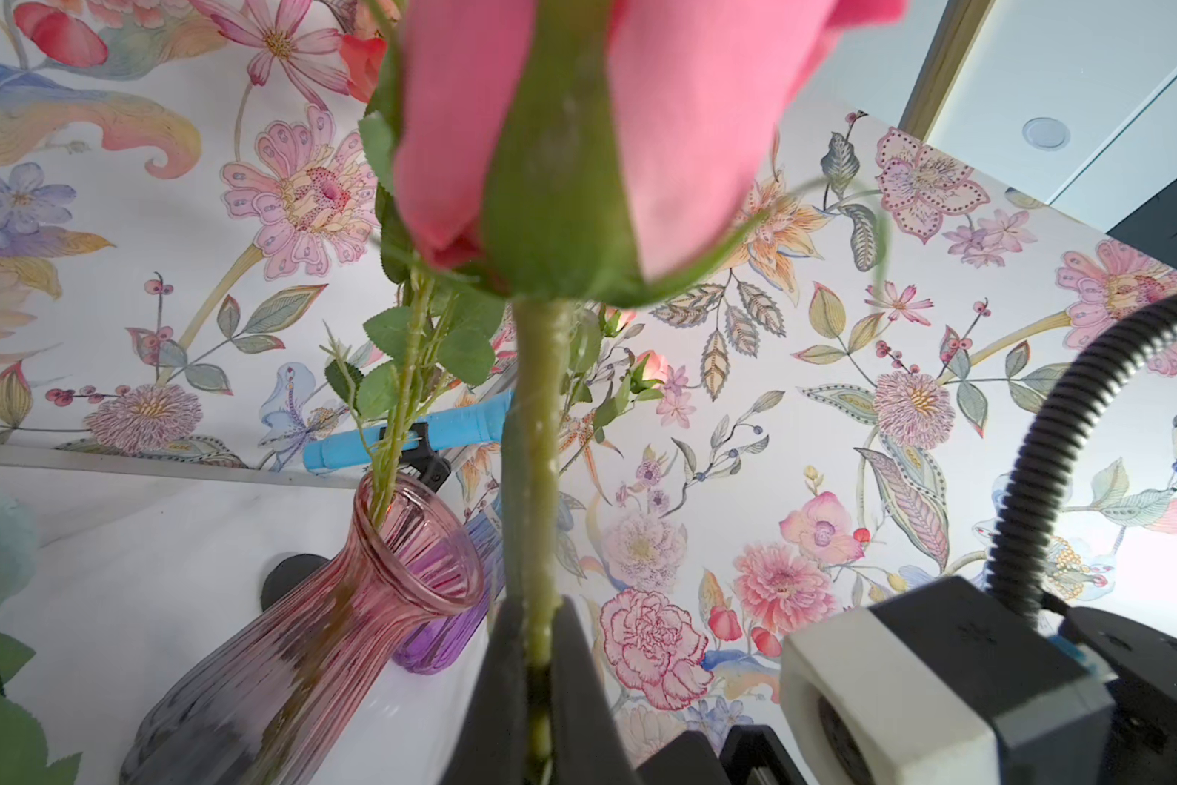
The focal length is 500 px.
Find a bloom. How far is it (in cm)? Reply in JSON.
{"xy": [652, 645], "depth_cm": 70.6}
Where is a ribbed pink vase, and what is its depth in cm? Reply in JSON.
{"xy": [238, 737], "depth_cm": 27.2}
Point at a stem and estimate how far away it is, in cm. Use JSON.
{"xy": [252, 256], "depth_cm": 44.2}
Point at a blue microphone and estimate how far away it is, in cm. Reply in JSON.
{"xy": [465, 425], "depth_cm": 46.7}
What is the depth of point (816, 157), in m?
0.81
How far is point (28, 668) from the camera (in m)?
0.29
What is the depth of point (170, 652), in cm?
36.1
